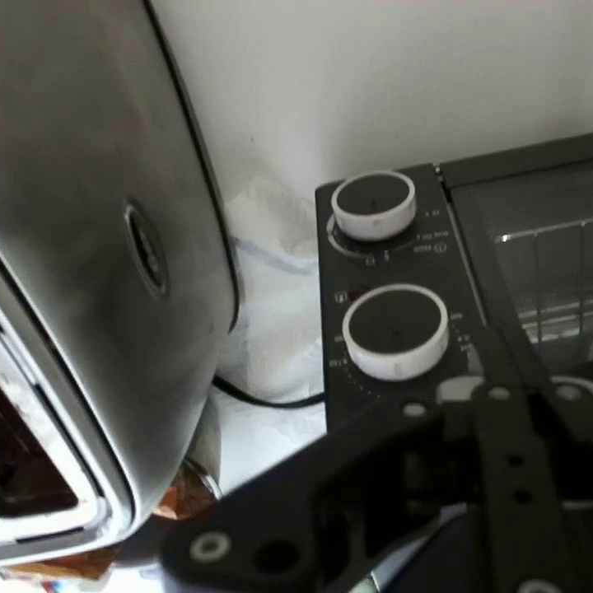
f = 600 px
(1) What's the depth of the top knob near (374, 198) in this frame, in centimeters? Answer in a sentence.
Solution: Relative to the camera, the top knob near (374, 198) sits at a depth of 29.8 centimeters.
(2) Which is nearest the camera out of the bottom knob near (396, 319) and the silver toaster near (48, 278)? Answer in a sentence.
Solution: Measured from the camera, the closer of the bottom knob near (396, 319) and the silver toaster near (48, 278) is the silver toaster.
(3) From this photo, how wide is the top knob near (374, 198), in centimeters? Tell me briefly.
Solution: Edge to edge, the top knob near (374, 198) spans 4.0 centimeters.
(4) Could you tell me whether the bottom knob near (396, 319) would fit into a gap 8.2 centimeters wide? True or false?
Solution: True.
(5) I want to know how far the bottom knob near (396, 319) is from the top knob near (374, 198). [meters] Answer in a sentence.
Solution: Between the bottom knob near (396, 319) and the top knob near (374, 198), the distance is 0.084 meters.
